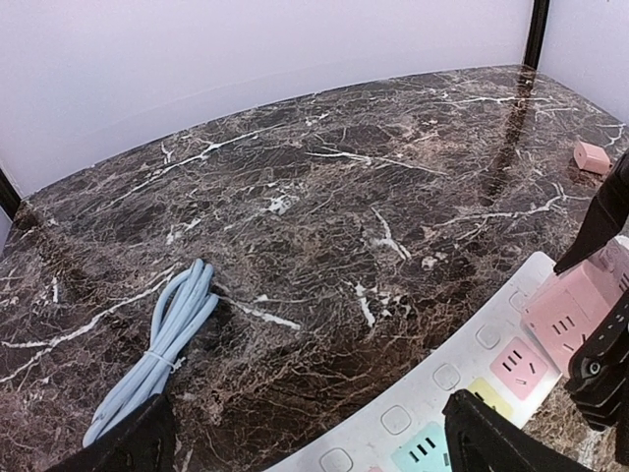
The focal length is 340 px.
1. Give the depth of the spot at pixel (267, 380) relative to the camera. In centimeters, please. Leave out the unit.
22.3
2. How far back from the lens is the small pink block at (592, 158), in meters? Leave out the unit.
0.328
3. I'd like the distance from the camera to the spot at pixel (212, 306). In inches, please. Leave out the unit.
9.3
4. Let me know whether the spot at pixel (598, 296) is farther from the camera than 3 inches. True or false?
True.
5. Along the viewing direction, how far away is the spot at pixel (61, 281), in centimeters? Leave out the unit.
30.2
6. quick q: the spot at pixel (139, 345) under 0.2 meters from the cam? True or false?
False.
